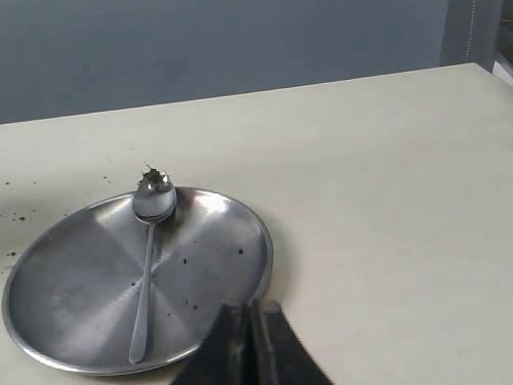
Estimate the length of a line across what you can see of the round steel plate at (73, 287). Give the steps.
Actual size ≈ 20.2 cm
Opposite edges: (8, 328), (268, 235)
Size in pixels = √((268 - 8)² + (328 - 235)²) = 276 px
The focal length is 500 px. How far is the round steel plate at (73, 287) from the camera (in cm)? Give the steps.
Depth = focal length × actual size / size in pixels = 500 × 20.2 / 276 = 36.6 cm
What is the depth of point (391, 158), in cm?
52.4
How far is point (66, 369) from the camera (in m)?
0.33
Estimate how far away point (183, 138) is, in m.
0.61
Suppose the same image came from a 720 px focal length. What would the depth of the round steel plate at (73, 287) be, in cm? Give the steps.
Depth = focal length × actual size / size in pixels = 720 × 20.2 / 276 = 52.7 cm
